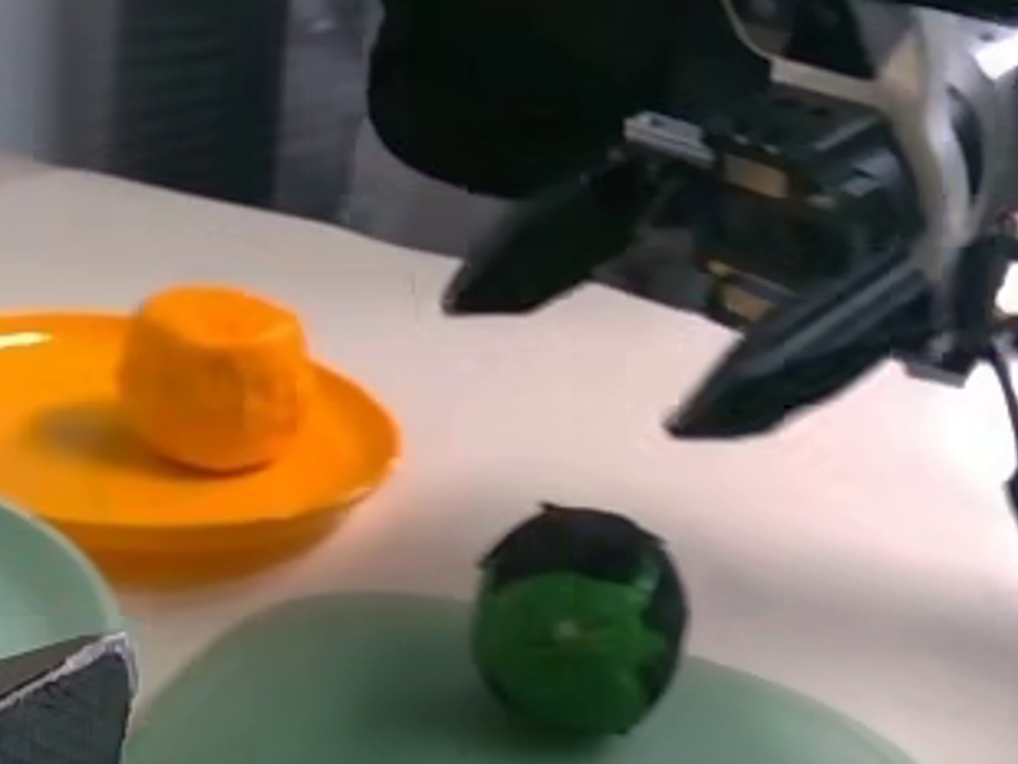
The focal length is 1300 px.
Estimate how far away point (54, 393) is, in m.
0.494
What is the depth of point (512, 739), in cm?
33.9
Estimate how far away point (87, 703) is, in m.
0.091
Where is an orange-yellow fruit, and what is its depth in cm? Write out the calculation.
Position in the image: (222, 373)
Opposite edges: (118, 366), (311, 393)
Size in pixels = √((311 - 118)² + (393 - 366)²) = 195 px
Real size ≈ 6.6 cm
Distance = focal length × real size / size in pixels = 1300 × 6.6 / 195 = 44.0 cm
